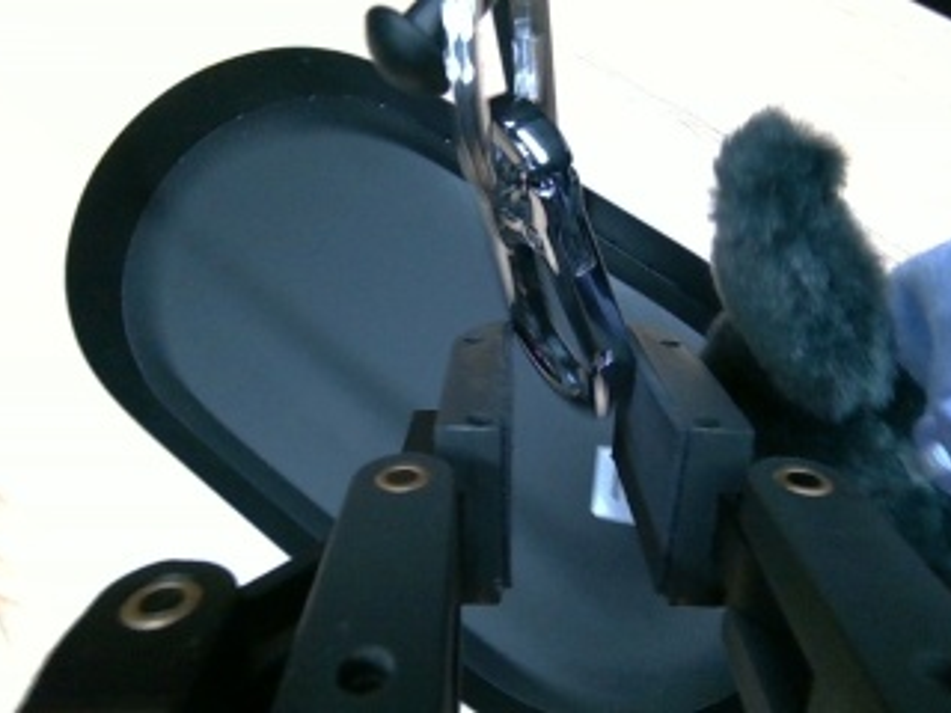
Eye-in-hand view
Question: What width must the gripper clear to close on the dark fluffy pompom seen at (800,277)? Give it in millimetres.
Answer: around 19 millimetres

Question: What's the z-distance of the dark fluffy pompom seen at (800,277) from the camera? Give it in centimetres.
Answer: around 8.1 centimetres

